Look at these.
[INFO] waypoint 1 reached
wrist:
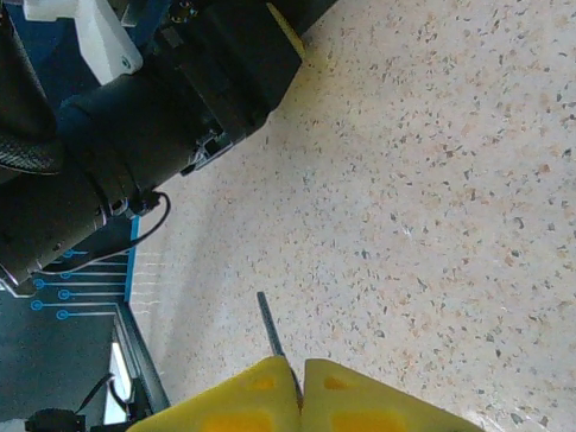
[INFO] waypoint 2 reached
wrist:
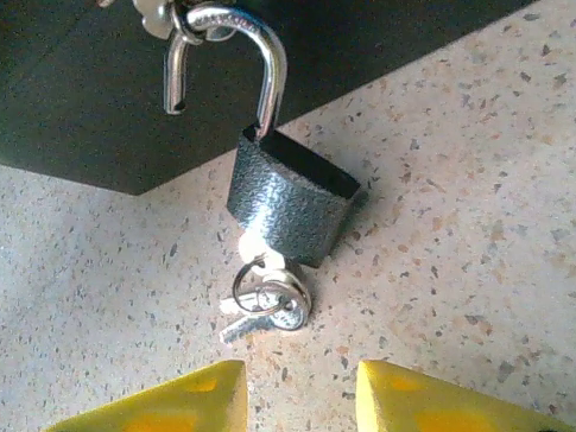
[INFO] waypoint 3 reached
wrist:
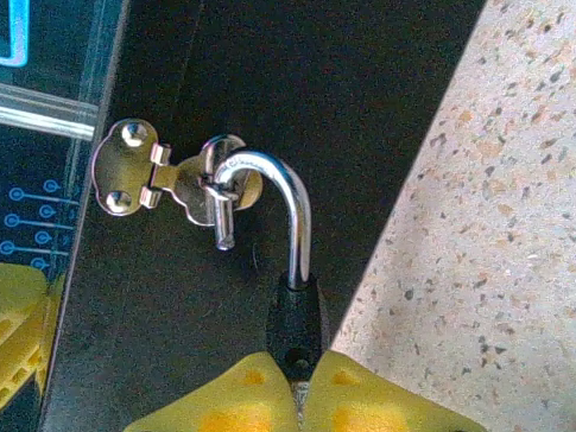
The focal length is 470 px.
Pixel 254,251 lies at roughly five inches from the camera.
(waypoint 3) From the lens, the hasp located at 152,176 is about four inches away.
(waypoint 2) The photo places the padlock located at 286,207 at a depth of four inches.
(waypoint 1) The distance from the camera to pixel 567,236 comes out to six inches.
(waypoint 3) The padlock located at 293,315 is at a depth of four inches.
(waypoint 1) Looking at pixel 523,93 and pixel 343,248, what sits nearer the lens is pixel 523,93.
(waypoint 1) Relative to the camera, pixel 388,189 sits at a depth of eight inches.
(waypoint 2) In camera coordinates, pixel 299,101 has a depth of five inches.
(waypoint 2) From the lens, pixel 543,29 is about four inches away.
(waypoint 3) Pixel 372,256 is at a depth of six inches.
